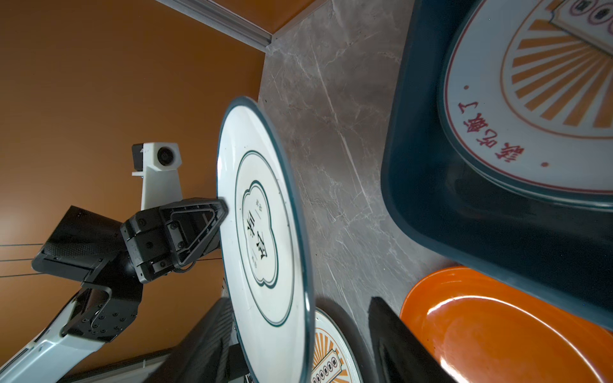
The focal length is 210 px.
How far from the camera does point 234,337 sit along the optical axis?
58.9 cm

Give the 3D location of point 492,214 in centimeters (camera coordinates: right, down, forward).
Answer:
(15.6, 2.2, 17.4)

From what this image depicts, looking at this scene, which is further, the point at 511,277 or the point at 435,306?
the point at 435,306

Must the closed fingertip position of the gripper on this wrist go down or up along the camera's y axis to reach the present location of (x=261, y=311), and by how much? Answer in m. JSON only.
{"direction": "down", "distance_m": 0.038}

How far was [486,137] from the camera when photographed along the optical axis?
0.538 feet

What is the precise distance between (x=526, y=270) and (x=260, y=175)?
0.16 meters

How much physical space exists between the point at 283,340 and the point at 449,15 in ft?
0.90

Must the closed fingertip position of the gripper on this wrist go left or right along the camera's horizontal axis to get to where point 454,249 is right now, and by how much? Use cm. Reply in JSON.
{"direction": "right", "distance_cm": 10.0}

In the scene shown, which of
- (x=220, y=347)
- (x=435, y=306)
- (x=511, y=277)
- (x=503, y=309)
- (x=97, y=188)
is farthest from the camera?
(x=97, y=188)

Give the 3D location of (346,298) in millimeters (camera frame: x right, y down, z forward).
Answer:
(65, 149, 302)

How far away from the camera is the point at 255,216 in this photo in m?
0.16

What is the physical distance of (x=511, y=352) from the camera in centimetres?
16.0

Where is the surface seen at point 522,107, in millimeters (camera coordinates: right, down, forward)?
(157, -51, 151)

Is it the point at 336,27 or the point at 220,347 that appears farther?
the point at 336,27

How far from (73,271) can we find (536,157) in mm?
441

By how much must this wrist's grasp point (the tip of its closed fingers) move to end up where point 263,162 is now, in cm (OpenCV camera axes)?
(-2.1, -6.4, 3.8)

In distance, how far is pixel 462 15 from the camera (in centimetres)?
19.5

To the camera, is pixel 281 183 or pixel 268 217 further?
pixel 268 217

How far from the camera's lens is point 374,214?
0.907 feet

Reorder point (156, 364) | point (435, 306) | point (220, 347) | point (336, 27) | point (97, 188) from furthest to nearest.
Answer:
point (156, 364) > point (97, 188) > point (336, 27) > point (435, 306) > point (220, 347)

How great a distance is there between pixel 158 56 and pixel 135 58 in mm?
52

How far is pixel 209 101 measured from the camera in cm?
62.9

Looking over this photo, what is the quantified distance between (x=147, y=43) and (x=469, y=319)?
773 millimetres

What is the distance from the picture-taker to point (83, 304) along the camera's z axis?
0.28 m

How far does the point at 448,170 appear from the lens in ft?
0.66

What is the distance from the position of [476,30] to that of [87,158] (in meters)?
0.75

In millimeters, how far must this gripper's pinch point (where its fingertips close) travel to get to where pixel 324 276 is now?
267
